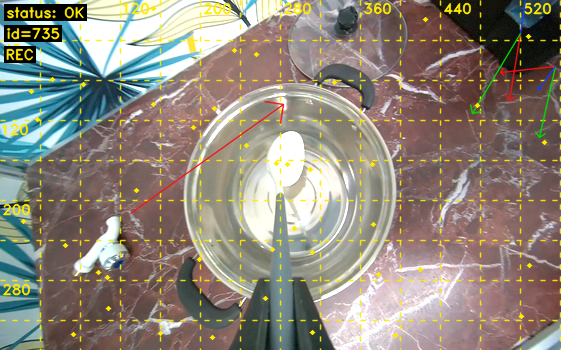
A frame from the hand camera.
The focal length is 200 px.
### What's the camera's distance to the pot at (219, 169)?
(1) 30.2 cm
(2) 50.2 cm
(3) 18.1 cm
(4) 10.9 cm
1

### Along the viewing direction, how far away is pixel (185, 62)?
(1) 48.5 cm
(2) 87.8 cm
1

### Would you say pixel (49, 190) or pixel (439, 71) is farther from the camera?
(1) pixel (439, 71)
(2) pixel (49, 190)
2

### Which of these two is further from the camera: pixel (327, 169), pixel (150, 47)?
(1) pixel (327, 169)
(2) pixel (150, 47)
2

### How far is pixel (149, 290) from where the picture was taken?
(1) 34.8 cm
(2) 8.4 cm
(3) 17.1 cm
1

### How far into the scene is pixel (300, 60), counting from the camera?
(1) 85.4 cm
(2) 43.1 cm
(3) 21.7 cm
2

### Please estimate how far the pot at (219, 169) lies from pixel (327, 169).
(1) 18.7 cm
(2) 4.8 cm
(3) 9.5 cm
1

